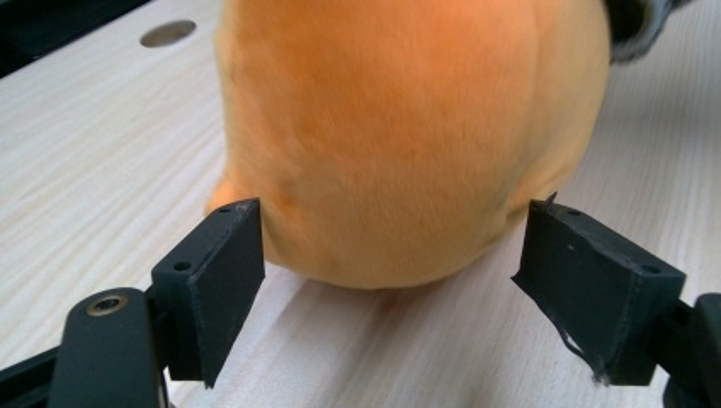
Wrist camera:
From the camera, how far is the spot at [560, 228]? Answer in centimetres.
8.3
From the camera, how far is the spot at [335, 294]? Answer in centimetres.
14.5
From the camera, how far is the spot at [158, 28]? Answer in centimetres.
33.9
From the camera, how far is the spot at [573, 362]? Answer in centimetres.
11.9
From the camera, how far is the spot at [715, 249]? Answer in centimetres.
13.8
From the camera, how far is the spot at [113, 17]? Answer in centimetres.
96.4
